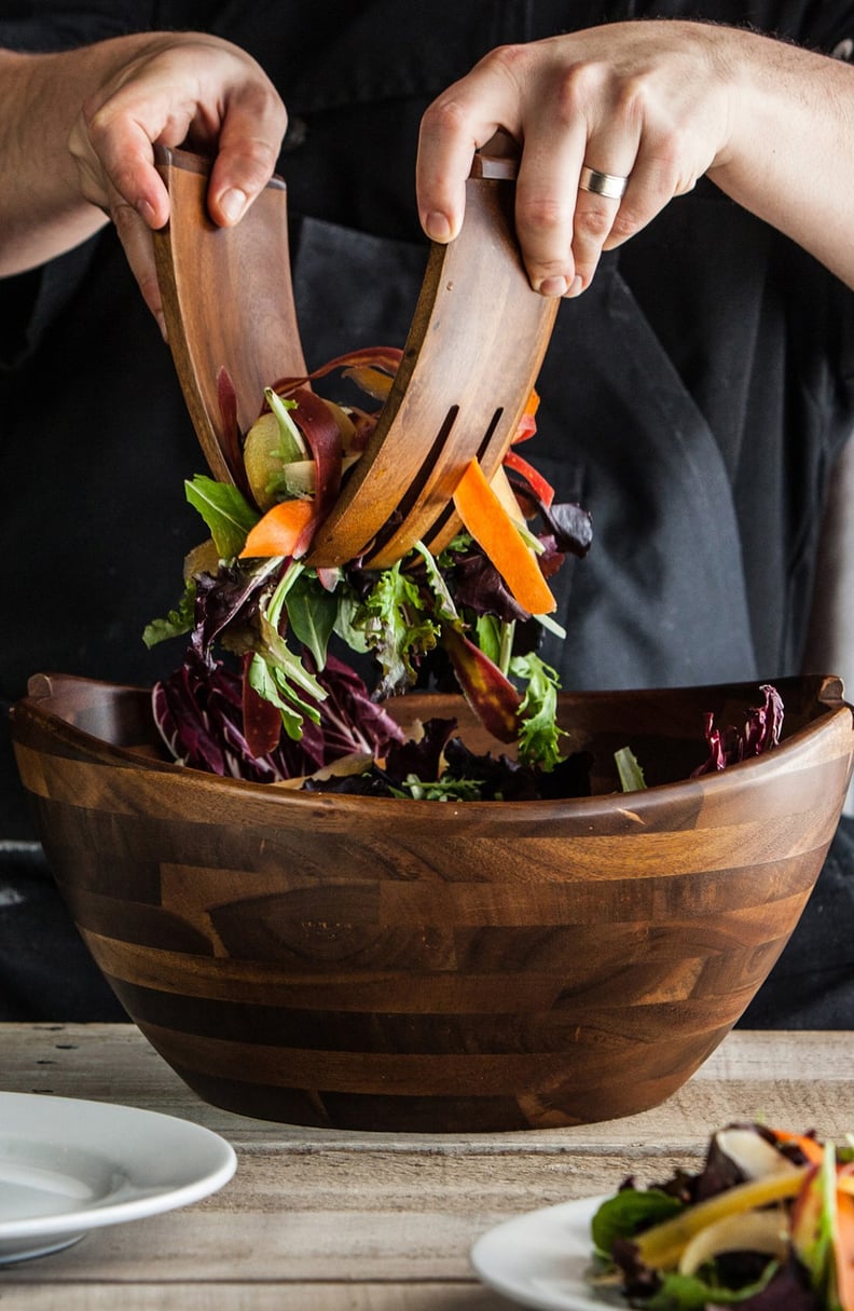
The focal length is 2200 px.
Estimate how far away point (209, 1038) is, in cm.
70.1
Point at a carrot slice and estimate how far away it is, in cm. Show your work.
Pixel: (501, 541)
Opposite edges: (463, 475), (543, 614)
Span in the image = √((543 − 463)² + (614 − 475)²) = 160 px
Physical span ≈ 5.7 cm
Depth = focal length × physical span ÷ span in the image = 2200 × 5.7 ÷ 160 = 78.4 cm
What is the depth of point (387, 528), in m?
0.782
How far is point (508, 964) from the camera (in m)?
0.671
